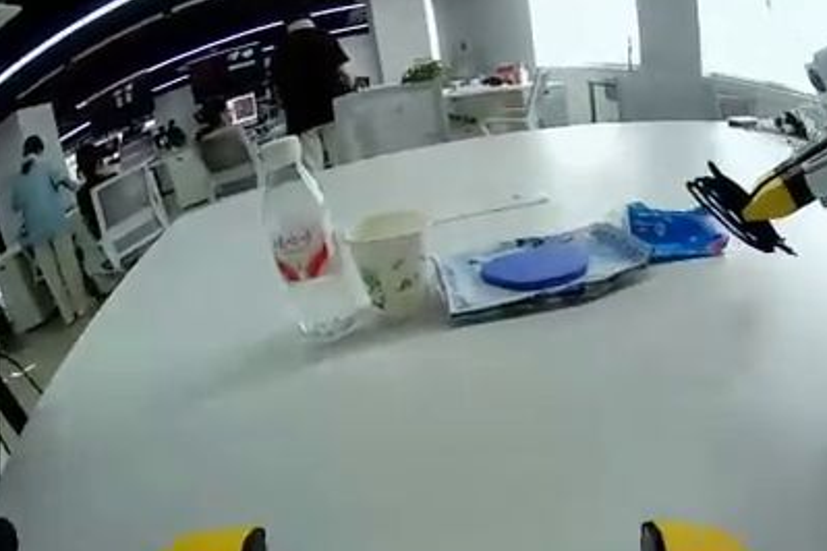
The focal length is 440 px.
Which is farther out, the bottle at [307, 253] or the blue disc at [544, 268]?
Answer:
It's the blue disc.
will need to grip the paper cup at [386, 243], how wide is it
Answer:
About 5.8 centimetres, judging by the image.
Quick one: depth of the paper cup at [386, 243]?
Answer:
The paper cup at [386, 243] sits about 34.1 centimetres away.
